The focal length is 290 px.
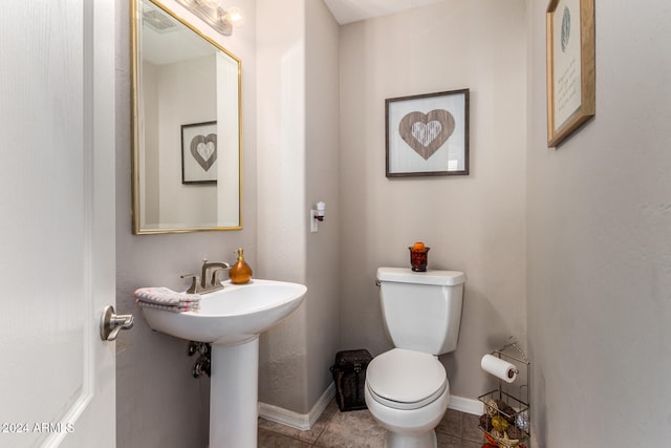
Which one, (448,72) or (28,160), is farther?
(448,72)

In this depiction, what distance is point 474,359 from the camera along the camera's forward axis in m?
1.75

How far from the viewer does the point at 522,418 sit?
1328 mm

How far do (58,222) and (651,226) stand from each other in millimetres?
963

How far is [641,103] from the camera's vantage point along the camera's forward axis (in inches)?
21.4

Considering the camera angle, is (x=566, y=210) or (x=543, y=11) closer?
(x=566, y=210)

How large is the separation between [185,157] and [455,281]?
4.76 feet

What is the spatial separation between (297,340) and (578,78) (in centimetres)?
160

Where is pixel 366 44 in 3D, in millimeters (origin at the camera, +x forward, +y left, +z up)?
(1991, -211, 1223)

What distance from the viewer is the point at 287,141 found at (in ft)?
5.34

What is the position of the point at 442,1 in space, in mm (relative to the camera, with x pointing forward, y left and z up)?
(1806, -665, 1375)

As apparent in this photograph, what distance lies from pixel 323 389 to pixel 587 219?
1.62 meters

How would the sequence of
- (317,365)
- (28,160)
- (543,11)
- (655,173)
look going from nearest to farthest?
(28,160) → (655,173) → (543,11) → (317,365)

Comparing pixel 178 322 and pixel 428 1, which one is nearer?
pixel 178 322

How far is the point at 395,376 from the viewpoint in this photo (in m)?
1.33

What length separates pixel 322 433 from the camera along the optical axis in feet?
5.13

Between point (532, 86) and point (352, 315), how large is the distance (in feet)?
5.59

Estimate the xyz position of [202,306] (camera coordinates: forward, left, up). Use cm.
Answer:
(114, 52, -32)

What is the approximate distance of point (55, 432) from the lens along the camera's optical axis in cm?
40

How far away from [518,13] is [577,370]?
6.09 feet

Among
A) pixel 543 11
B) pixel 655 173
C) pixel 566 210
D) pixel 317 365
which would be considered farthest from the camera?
pixel 317 365

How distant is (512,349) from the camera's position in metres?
1.69

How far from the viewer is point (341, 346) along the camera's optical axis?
6.79ft
